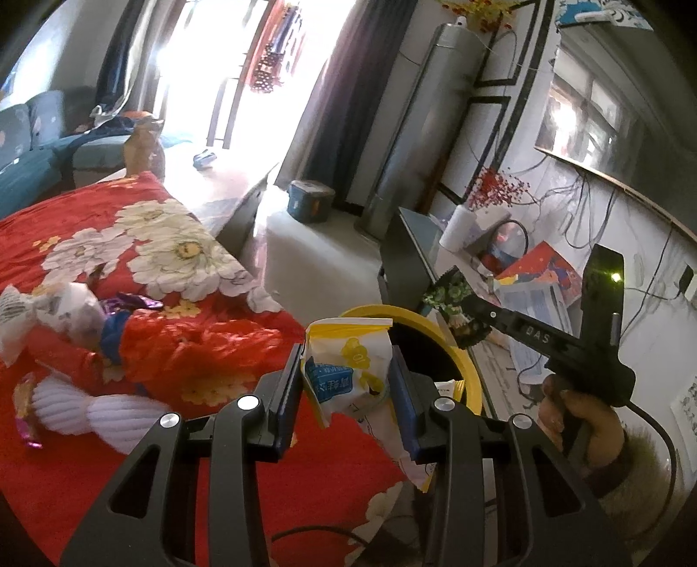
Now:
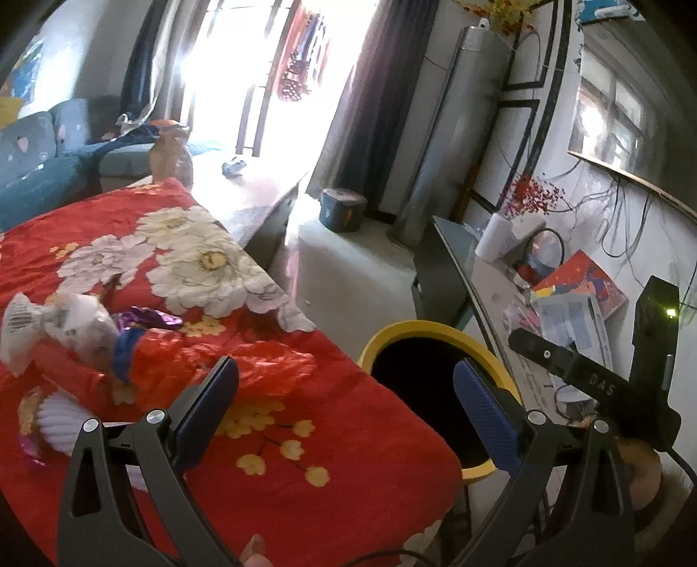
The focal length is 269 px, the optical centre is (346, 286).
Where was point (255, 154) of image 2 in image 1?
[225, 146]
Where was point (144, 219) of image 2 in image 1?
[122, 212]
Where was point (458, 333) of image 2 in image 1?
[419, 317]
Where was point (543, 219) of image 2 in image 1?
[508, 211]
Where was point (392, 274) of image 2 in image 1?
[359, 264]
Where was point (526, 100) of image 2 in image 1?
[497, 97]
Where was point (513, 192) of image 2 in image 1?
[479, 184]
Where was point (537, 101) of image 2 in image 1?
[508, 98]
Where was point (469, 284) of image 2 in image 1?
[432, 273]
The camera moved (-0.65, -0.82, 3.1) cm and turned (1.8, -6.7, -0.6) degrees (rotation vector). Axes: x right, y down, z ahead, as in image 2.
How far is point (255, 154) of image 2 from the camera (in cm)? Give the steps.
In image 1: (225, 146)
Lens distortion: too large to triangulate
Depth ≈ 217.2 cm
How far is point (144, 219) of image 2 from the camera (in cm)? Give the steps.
In image 1: (122, 212)
Lens distortion: too large to triangulate
Depth ≈ 36.0 cm
